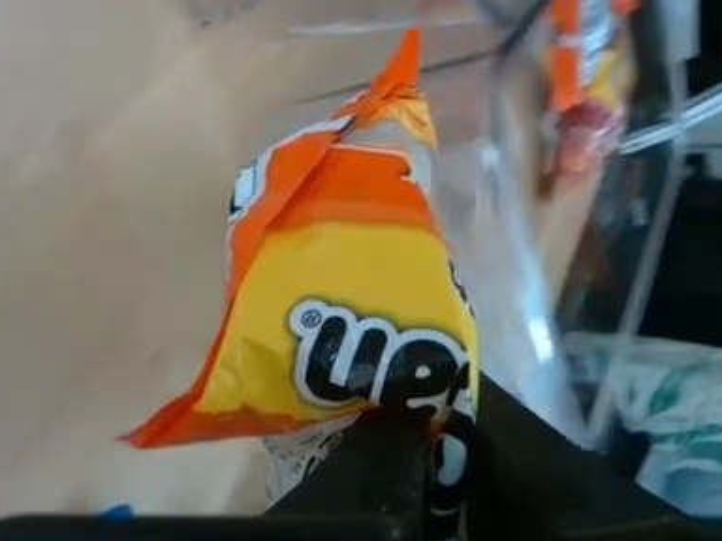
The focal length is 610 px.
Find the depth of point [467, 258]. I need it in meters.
approximately 0.357 m
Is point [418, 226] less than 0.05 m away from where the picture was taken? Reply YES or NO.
NO
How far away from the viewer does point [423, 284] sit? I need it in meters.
approximately 0.087 m
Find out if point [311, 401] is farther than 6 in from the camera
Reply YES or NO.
NO
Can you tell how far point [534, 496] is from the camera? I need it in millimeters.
approximately 61 mm
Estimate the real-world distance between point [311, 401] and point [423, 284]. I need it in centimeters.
approximately 2.3 cm
